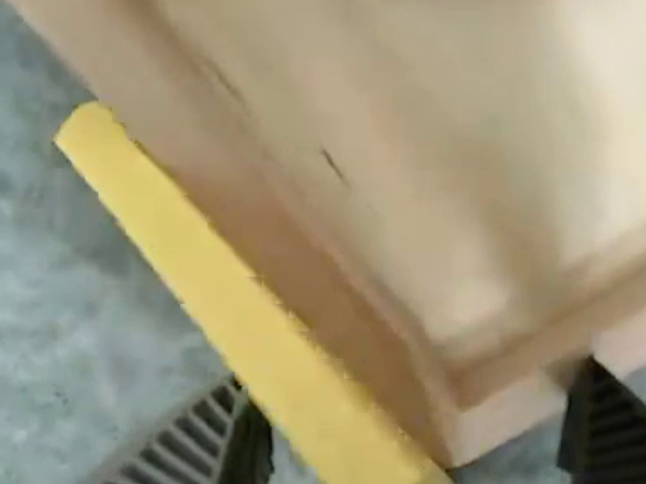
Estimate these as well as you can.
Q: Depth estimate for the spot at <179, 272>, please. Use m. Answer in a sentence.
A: From where the picture was taken, the spot at <179, 272> is about 0.106 meters away.
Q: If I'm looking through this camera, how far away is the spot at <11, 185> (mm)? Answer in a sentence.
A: In this image, the depth of the spot at <11, 185> is roughly 113 millimeters.
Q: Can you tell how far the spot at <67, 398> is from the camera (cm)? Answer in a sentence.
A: The depth of the spot at <67, 398> is 13.1 centimeters.
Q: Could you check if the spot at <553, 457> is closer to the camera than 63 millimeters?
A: Nope
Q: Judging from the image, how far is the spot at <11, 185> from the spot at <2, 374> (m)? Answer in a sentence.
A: The Euclidean distance from the spot at <11, 185> to the spot at <2, 374> measures 0.034 meters.
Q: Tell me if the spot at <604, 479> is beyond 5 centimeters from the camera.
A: Yep
